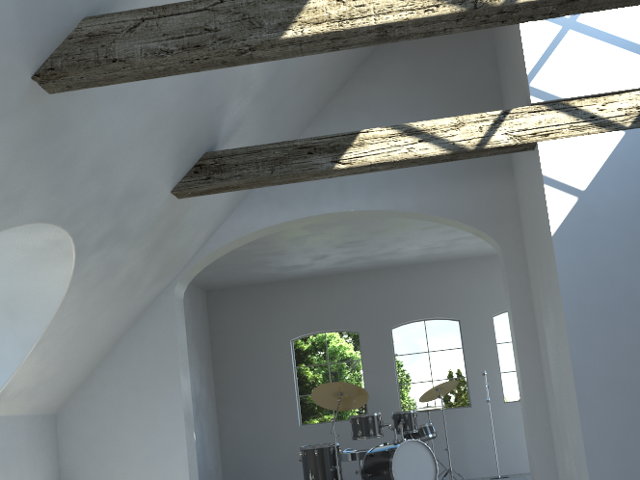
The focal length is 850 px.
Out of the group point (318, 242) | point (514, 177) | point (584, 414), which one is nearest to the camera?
point (584, 414)

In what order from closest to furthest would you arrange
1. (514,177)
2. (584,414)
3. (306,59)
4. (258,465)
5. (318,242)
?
(584,414) → (306,59) → (514,177) → (318,242) → (258,465)

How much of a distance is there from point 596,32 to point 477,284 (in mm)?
6488

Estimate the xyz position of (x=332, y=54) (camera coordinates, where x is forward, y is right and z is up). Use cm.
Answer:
(621, 9, 133)

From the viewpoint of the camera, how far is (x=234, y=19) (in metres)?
3.57

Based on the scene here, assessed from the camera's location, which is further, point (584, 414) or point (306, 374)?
point (306, 374)

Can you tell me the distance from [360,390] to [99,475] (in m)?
3.25

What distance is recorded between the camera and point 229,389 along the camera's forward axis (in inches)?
462

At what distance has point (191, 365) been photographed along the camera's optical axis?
35.3 feet

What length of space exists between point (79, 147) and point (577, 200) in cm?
293

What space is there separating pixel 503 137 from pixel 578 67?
2.09ft

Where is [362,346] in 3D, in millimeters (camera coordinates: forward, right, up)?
(11621, 587, -1457)

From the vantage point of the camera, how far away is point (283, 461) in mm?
11463

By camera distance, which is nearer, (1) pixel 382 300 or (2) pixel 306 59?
(2) pixel 306 59

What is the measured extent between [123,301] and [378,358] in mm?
5910

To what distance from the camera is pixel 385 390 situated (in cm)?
1147

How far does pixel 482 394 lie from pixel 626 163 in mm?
6594

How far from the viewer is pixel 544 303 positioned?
583 centimetres

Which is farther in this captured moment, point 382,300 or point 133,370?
point 382,300

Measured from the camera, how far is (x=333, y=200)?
6.72 meters

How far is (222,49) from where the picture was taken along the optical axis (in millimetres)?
3566

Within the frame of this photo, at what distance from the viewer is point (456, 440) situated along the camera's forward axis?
11232 millimetres

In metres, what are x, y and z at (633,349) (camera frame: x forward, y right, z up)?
(5.01, 1.86, -0.65)
